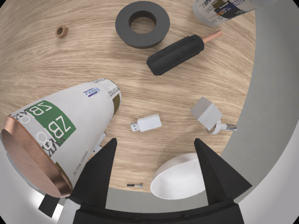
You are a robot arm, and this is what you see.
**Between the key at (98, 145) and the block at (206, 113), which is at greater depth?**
key

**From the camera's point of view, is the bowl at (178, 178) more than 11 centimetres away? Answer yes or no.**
yes

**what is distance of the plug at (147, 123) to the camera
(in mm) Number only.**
156

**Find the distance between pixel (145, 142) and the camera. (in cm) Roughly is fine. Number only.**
18

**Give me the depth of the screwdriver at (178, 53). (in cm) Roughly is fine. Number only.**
11

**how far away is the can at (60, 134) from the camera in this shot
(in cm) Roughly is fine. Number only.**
4

